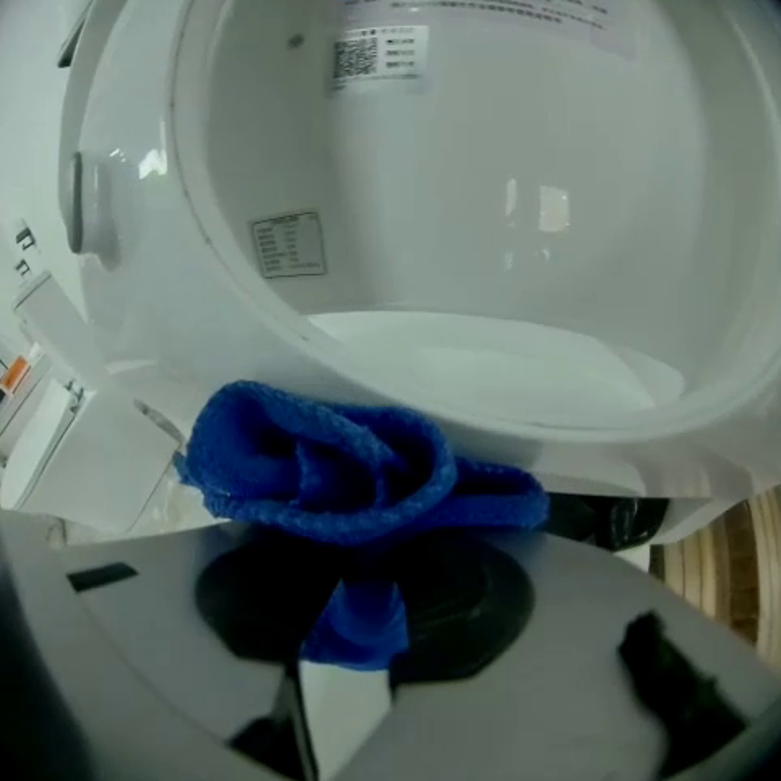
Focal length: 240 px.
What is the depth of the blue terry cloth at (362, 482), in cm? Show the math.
Real size ≈ 5.3 cm
Endpoints: (352, 544), (376, 406)
Apparent size = √((376 - 352)² + (544 - 406)²) = 140 px
Depth = focal length · real size / apparent size = 240 · 5.3 / 140 = 9.1 cm
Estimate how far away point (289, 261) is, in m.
0.135
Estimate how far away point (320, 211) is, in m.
0.114
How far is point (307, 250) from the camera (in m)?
0.129
